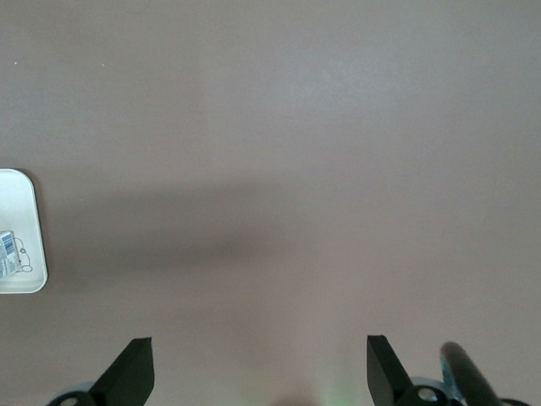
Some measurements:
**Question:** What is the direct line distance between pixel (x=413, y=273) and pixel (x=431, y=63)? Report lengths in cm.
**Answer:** 35.8

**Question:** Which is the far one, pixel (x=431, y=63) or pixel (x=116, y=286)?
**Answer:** pixel (x=116, y=286)

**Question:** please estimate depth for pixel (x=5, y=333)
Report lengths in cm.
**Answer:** 68.9

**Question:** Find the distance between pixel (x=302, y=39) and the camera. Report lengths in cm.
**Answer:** 56.6

